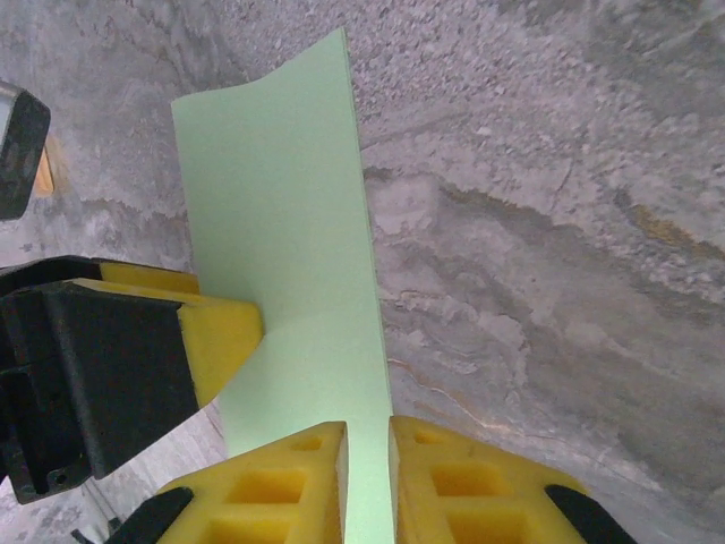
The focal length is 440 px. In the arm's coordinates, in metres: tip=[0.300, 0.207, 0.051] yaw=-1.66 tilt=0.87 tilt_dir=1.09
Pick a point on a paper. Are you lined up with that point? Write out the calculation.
Paper: pixel (270, 150)
Going straight down, the gripper lands at: (468, 390)
Offset right in the image ≈ -0.083 m
Offset up in the image ≈ 0.070 m
Image right, in the arm's axes = (cos(yaw), sin(yaw)) = (cos(-1.66), sin(-1.66)) = (-0.089, -0.996)
Image up, in the arm's axes = (-sin(yaw), cos(yaw)) = (0.996, -0.089)
Move = offset right × image right + offset up × image up = -0.083 × (-0.089, -0.996) + 0.070 × (0.996, -0.089) = (0.077, 0.076) m
New position = tip + move = (0.300, 0.207) + (0.077, 0.076) = (0.377, 0.283) m
Length of the move = √(0.077² + 0.076²) = 0.108 m
Lined up (within 0.02 m)? 0.108 ≥ 0.02, so no
